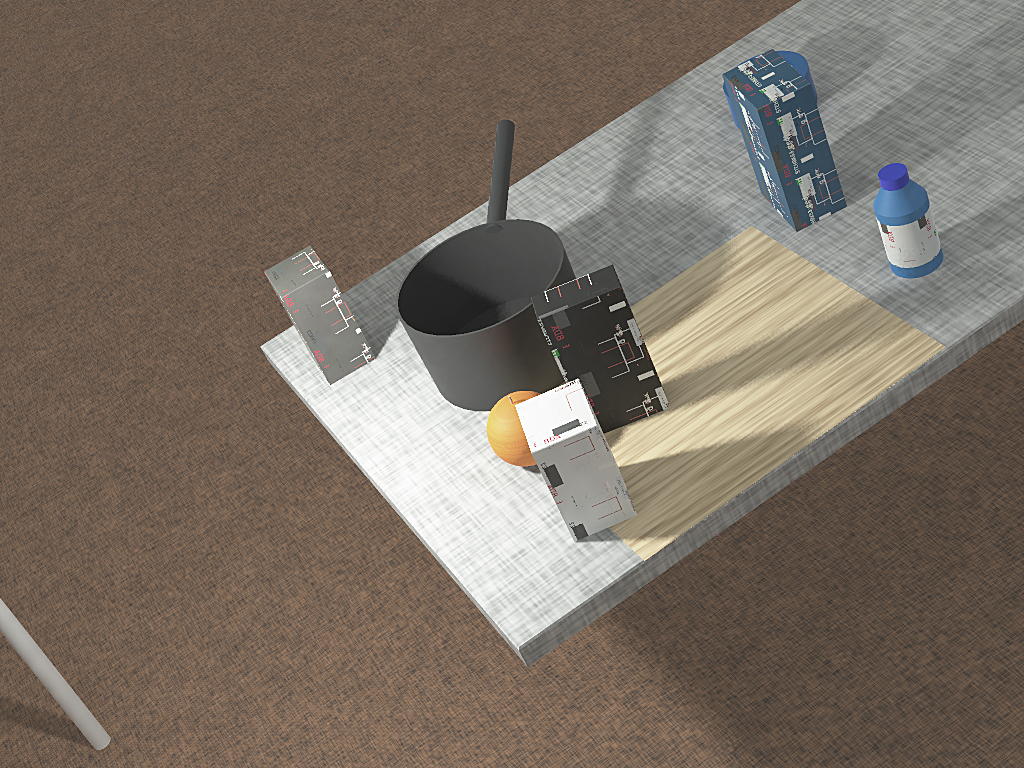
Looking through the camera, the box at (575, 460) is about 1.76 m away.
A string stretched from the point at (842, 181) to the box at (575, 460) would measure 0.57 m.
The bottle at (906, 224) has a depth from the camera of 1.89 m.
